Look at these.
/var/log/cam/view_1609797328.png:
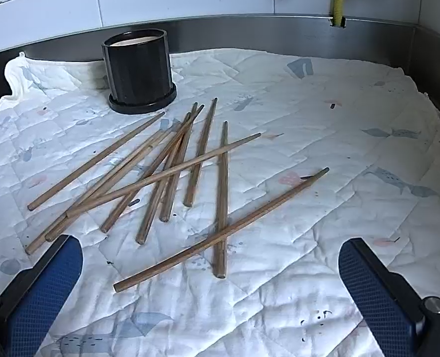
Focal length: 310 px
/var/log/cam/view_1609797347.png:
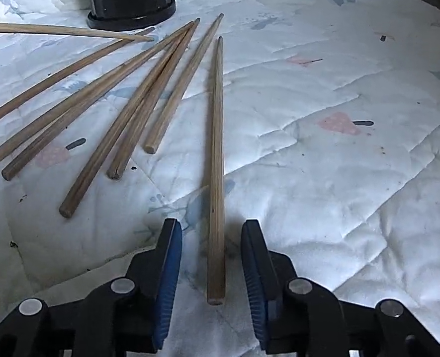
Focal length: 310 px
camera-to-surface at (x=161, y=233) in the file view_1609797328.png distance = 11 inches
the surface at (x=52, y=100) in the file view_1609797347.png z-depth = 8 inches
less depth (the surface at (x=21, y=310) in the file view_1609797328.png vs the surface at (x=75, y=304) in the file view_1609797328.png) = the surface at (x=21, y=310) in the file view_1609797328.png
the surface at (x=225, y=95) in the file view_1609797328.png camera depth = 19 inches
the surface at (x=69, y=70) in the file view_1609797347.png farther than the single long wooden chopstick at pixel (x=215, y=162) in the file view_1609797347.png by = 3 inches
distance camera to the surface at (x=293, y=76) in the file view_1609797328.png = 20 inches
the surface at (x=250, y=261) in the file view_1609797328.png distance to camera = 10 inches
